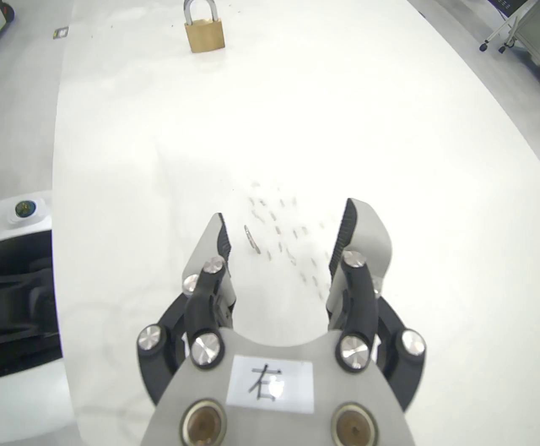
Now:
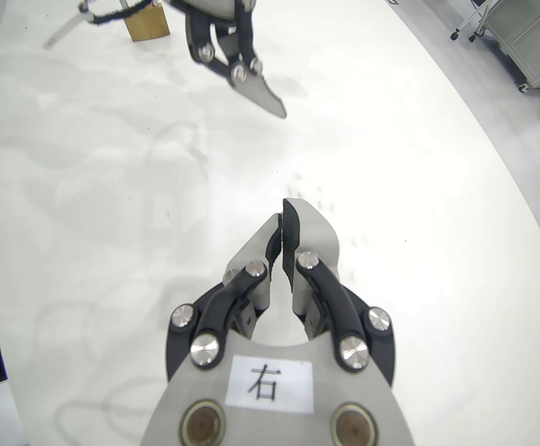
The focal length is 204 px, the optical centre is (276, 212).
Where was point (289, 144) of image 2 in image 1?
[338, 146]
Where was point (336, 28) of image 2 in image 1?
[377, 40]
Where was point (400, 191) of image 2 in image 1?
[448, 194]
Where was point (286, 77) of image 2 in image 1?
[332, 85]
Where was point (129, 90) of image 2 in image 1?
[190, 96]
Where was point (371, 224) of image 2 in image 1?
[420, 225]
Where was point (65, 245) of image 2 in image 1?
[132, 231]
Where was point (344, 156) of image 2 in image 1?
[391, 159]
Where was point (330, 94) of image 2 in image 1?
[375, 101]
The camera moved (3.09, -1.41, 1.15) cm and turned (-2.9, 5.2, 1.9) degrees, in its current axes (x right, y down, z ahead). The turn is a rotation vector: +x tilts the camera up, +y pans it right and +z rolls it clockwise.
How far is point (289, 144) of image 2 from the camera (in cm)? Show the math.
In image 1: (338, 146)
Lens distortion: small
Corrected for the turn = (338, 146) rotated by (2.9, -5.2, -1.9) degrees = (317, 134)
Shift in x = 317 - 289 = 28 px
Pixels from centre = 317 - 276 = 41 px
Depth = (focal length * move right - pixels from centre * move ahead) / shift = (204 * 3.09 - 41 * 1.15) / 28 = (630.36 - 47.15) / 28 = 583.21 / 28 = 20.8 cm
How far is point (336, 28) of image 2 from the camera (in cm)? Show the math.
In image 1: (377, 40)
Lens distortion: too large to triangulate
Depth by eye: about 28.0 cm
